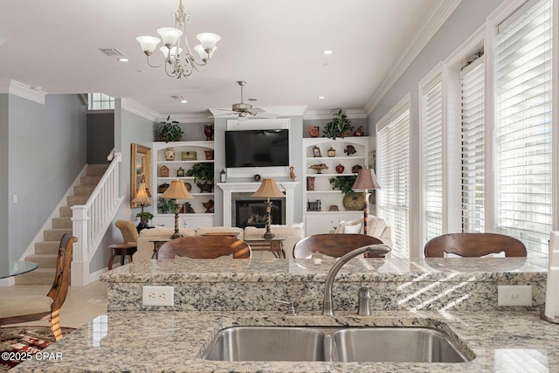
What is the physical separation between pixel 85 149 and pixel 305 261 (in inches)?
320

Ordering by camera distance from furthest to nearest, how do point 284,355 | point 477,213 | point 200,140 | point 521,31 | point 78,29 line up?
point 200,140, point 78,29, point 477,213, point 521,31, point 284,355

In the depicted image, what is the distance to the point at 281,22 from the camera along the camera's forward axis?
431cm

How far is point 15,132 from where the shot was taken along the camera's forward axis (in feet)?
21.9

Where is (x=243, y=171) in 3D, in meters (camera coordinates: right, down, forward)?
(-0.69, -0.28, 8.98)

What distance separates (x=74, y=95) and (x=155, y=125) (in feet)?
5.25

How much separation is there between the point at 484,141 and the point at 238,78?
388cm

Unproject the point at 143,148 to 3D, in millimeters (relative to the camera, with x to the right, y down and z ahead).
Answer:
(-2522, -714, 8812)

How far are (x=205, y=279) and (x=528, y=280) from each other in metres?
1.04

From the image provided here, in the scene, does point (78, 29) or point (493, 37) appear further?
point (78, 29)

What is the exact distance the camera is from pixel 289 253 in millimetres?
5641

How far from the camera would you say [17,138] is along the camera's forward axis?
265 inches

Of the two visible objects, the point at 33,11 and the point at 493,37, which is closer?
the point at 493,37

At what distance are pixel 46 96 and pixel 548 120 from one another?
719 cm

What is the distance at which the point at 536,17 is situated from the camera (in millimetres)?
2555

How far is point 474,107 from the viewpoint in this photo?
3.62 meters

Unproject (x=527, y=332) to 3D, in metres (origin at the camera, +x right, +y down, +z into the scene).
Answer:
(0.67, 0.40, 1.29)

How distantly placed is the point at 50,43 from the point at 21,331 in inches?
112

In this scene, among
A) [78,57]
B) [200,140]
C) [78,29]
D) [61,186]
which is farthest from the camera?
[200,140]

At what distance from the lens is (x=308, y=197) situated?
371 inches

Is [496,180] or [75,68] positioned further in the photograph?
[75,68]

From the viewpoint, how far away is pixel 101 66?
227 inches

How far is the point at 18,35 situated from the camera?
15.1ft
